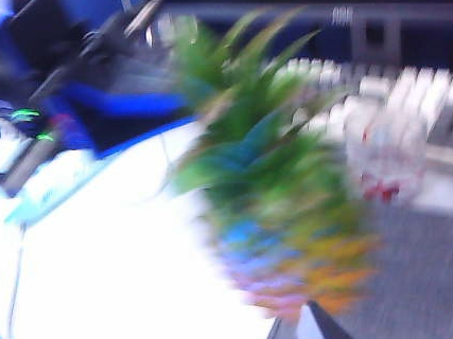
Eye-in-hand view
Compared with panning left, does panning the camera right carry less or more chance of the gray bag at (x=420, y=284) blocking the middle of the view?
[A] less [B] more
[B] more
Which of the image's two halves, left or right, should you print if you want the part of the gray bag at (x=420, y=284) out of the print?
[A] left [B] right
[A] left
